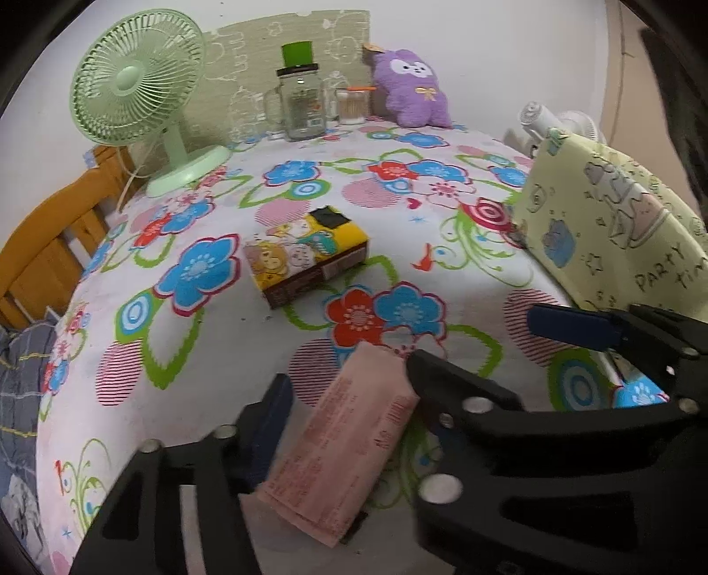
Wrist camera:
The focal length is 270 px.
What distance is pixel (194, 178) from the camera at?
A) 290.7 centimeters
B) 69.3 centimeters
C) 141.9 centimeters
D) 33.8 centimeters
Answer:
D)
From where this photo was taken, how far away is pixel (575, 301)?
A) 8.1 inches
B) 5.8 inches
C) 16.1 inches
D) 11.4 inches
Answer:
B)
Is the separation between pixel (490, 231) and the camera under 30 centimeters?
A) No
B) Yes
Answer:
B)
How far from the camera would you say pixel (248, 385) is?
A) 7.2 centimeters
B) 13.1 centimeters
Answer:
B)
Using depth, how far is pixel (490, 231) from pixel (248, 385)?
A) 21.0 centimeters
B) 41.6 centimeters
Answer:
A)
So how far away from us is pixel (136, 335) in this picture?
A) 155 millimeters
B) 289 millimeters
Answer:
A)
